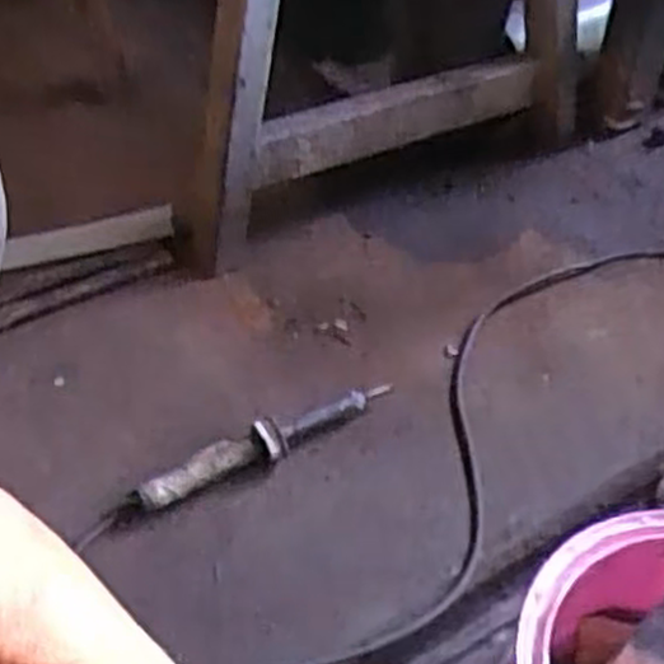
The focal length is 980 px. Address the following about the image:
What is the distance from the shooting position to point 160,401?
763 mm

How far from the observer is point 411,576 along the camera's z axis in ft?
2.177

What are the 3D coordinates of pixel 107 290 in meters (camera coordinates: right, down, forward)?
(-0.192, -0.036, 0.839)

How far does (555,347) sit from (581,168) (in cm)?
24.8

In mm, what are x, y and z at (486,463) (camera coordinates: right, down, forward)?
(116, 99, 737)

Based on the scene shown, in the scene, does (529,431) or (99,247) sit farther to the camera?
(99,247)

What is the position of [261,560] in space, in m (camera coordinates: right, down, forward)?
(-0.048, 0.155, 0.670)

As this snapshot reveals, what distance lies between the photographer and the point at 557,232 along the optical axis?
0.901 m

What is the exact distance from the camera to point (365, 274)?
89.0 centimetres

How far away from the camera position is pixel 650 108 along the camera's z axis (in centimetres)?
101.6

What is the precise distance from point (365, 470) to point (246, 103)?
11.93 inches

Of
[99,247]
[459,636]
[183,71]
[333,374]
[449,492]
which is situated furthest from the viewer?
[183,71]

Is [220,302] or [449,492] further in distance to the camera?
[220,302]

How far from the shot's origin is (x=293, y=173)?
33.47 inches

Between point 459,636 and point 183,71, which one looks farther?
point 183,71

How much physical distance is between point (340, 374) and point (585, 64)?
43.2 cm

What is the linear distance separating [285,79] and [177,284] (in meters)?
0.376

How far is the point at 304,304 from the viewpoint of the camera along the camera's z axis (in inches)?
33.33

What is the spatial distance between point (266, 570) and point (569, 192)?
1.599ft

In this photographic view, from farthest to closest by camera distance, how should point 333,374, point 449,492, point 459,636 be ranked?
1. point 333,374
2. point 449,492
3. point 459,636

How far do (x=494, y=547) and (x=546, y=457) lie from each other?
8.8cm

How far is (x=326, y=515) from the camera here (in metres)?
0.696

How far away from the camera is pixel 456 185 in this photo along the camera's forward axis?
93.8cm
